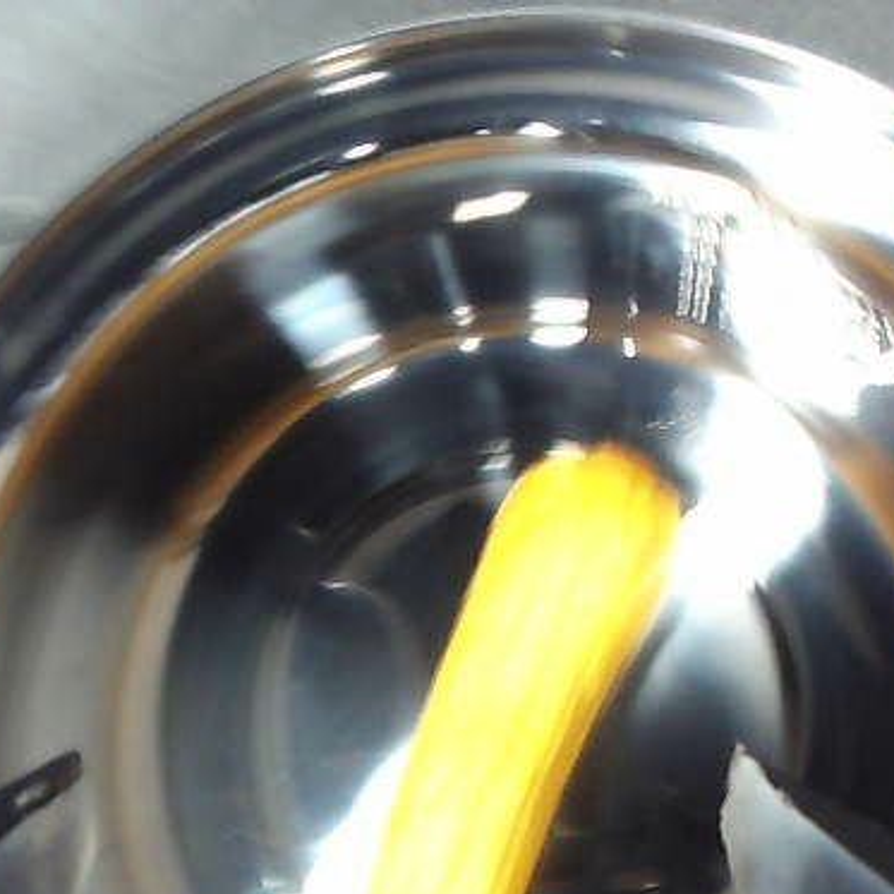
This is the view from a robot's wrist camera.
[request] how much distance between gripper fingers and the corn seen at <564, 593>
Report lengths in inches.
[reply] approximately 4 inches
